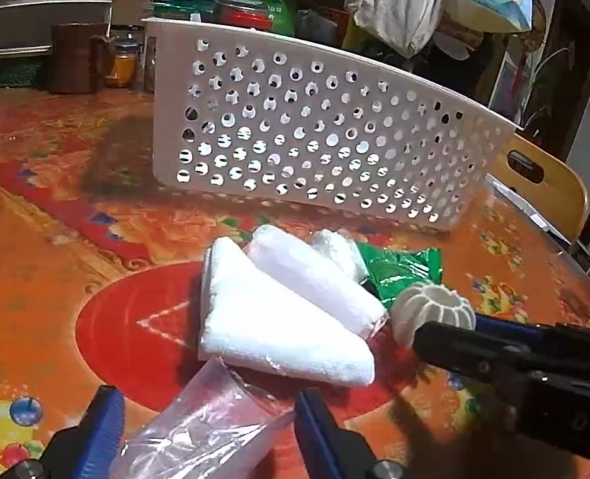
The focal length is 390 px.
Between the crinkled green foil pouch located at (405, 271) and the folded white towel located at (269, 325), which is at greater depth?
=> the crinkled green foil pouch
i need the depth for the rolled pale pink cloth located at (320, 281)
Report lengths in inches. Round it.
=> roughly 7in
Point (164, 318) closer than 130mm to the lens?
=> nope
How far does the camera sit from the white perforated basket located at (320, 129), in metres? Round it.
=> roughly 0.25m
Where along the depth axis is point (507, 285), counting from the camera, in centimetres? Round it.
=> roughly 32cm
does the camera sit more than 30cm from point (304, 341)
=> nope
